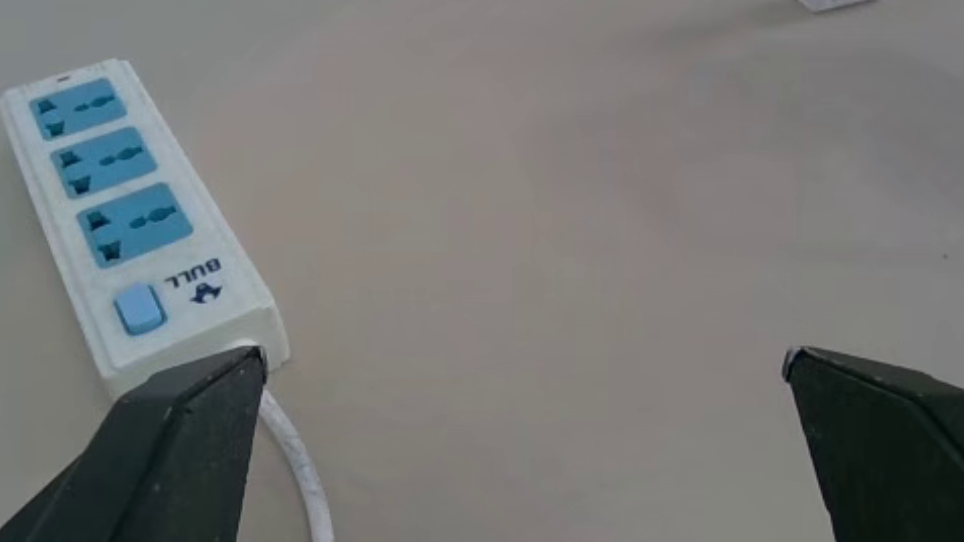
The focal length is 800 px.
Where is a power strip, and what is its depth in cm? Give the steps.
Pixel: (166, 290)
Edges: (57, 261), (211, 200)
Apparent span = sqrt((211 - 57)^2 + (261 - 200)^2) = 166 px
Actual span: about 5.4 cm
Depth = focal length * actual span / apparent span = 800 * 5.4 / 166 = 26.0 cm
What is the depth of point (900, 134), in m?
0.36
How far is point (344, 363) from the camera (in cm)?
28.6
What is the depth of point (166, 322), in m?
0.24
